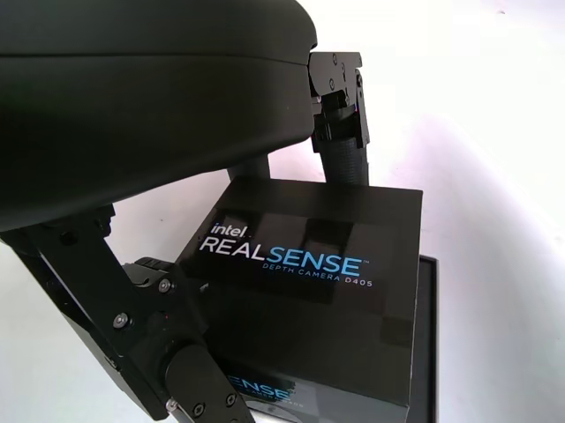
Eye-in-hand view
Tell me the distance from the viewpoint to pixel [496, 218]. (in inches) about 9 inches
